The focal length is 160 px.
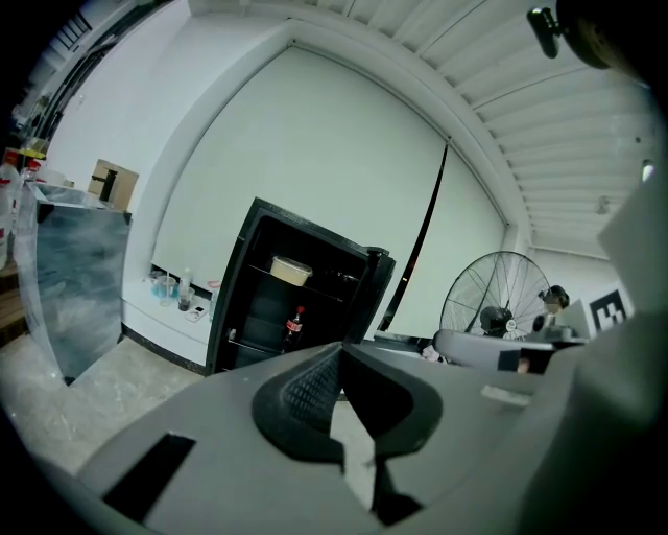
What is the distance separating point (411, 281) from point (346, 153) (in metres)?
1.075

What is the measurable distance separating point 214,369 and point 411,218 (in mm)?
1415

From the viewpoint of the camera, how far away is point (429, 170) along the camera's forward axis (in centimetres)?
113.8

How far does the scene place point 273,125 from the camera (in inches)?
30.04

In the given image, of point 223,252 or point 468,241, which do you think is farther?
point 468,241

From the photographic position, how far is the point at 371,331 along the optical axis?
46.07 inches

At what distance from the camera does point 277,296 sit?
2.160ft

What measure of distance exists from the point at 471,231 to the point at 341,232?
4.955 ft

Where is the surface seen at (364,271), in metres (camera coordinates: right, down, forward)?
(0.083, 0.012, 0.444)

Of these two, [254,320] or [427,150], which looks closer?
[254,320]

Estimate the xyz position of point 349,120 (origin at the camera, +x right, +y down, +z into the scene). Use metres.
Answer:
(0.097, -1.051, 0.889)

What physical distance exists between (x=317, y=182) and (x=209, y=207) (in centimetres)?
66.6

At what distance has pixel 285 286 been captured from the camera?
26.02 inches

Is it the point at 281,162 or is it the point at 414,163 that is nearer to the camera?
the point at 281,162

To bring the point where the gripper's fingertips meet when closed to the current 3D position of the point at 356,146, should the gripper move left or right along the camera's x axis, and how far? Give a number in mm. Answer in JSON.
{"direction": "right", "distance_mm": 136}

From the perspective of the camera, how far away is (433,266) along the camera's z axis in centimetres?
126.2

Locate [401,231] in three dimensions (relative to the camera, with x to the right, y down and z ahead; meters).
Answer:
(0.494, -0.267, 1.120)

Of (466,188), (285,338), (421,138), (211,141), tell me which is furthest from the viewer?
(466,188)

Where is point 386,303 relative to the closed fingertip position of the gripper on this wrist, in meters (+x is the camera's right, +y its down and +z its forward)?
(0.388, 0.231, 1.064)

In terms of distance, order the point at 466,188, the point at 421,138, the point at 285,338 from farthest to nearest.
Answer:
the point at 466,188 > the point at 421,138 > the point at 285,338

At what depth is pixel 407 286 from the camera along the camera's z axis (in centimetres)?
119.4

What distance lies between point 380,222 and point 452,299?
67.5 centimetres

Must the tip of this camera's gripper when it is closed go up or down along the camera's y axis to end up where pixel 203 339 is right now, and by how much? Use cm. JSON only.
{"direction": "down", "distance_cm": 30.1}

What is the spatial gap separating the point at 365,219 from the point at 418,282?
0.688m

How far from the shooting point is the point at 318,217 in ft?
3.077

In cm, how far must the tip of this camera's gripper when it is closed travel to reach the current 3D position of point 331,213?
93.1

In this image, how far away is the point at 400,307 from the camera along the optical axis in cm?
119.9
